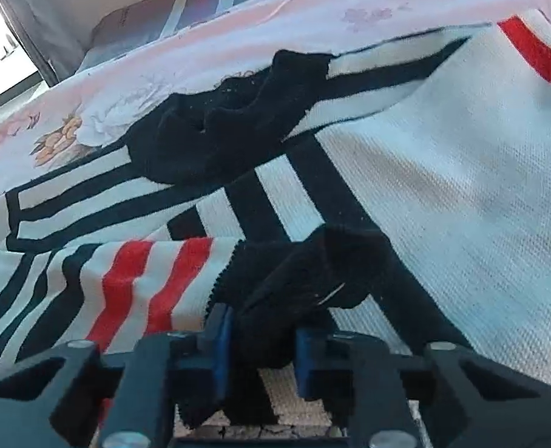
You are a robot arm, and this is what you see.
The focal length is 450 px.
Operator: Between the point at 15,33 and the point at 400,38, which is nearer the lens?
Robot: point at 400,38
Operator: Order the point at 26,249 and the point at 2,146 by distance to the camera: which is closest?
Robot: point at 26,249
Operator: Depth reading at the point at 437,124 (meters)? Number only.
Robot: 0.216
